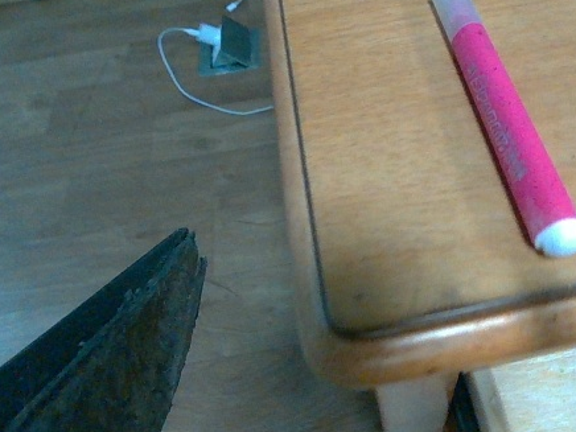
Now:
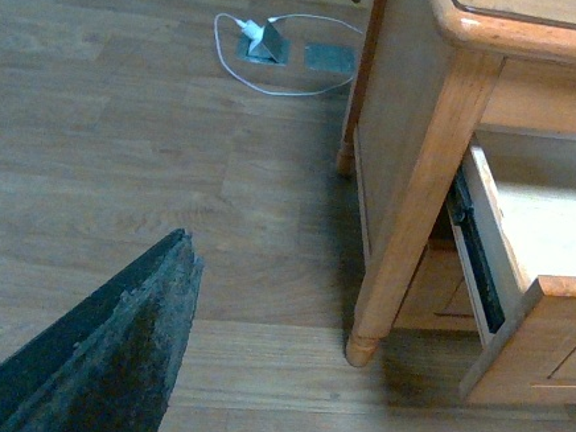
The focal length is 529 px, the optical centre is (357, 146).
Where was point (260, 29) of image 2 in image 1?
[217, 30]
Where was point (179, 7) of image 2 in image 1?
[125, 26]
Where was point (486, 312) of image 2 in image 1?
out of view
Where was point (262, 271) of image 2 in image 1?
[278, 372]
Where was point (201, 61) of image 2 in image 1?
[161, 94]
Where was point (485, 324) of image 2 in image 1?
out of view
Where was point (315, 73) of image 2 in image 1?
hidden
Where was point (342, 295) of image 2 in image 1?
hidden
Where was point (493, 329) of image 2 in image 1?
out of view
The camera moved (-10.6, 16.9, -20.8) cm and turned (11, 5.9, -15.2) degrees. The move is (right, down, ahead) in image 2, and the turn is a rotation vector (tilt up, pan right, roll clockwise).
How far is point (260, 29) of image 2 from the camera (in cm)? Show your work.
Same point in image 1: (217, 30)
Lens distortion: small
Corrected for the turn = (217, 30) rotated by (-11, -5.9, 15.2) degrees = (185, 91)
Disparity in x = 185 - 260 = -75 px
Pixels from centre = 185 - 357 = -172 px
Depth = (focal length * move right - pixels from centre * move ahead) / disparity = (529 * (-10.6) - (-172) * (-20.8)) / (-75) = (-5607.4 - 3577.6) / (-75) = -9185 / (-75) = 122.5 cm
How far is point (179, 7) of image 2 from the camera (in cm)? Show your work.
Same point in image 1: (125, 26)
Lens distortion: small
Corrected for the turn = (125, 26) rotated by (-11, -5.9, 15.2) degrees = (95, 61)
Disparity in x = 95 - 179 = -84 px
Pixels from centre = 95 - 357 = -262 px
Depth = (focal length * move right - pixels from centre * move ahead) / disparity = (529 * (-10.6) - (-262) * (-20.8)) / (-84) = (-5607.4 - 5449.6) / (-84) = -11057 / (-84) = 131.6 cm
